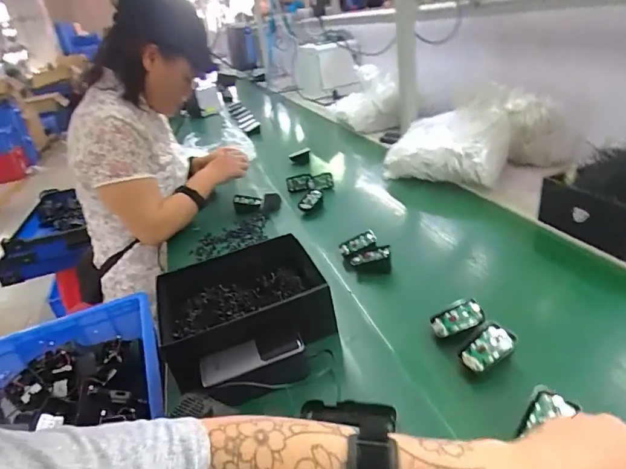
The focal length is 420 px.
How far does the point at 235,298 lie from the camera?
68.4cm

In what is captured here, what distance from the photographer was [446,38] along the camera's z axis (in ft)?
4.44

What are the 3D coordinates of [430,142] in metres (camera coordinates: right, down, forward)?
(0.295, -0.231, 1.066)

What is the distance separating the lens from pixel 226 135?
166.5 cm

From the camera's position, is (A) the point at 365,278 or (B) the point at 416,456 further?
(A) the point at 365,278

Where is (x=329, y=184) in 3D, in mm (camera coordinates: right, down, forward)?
(44, -133, 1133)

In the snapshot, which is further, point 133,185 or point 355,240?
point 133,185

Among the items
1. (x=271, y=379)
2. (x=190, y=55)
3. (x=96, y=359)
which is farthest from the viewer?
(x=190, y=55)

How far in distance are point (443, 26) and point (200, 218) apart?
0.92 m

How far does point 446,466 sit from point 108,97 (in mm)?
989

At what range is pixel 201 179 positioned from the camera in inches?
47.92

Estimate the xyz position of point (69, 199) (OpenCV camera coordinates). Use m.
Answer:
(-1.083, -0.157, 1.886)

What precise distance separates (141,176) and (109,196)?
78mm

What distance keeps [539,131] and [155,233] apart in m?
0.93

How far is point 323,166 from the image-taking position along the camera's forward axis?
142.7 centimetres

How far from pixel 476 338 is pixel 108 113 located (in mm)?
876

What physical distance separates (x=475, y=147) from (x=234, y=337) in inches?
27.17

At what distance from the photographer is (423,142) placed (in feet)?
3.50

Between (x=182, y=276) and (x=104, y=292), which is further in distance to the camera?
(x=104, y=292)

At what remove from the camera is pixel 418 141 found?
106.7cm

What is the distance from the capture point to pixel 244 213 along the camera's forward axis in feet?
3.62

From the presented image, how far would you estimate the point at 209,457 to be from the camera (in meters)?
0.29

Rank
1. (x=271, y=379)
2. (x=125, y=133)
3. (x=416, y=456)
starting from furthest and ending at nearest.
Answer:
(x=125, y=133), (x=271, y=379), (x=416, y=456)
